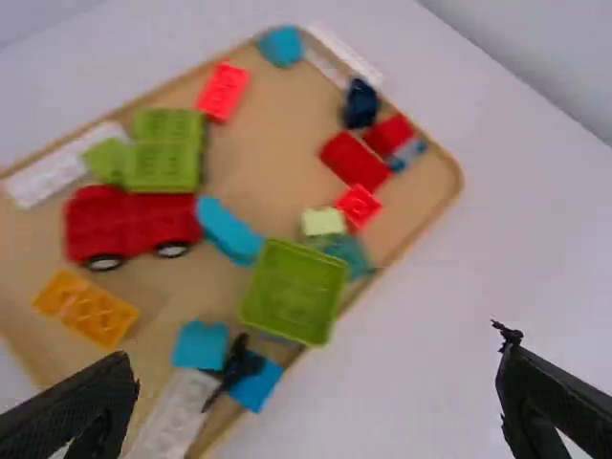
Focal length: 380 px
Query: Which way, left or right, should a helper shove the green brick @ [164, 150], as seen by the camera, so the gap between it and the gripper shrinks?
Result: right
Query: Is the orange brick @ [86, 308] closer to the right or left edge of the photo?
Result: left
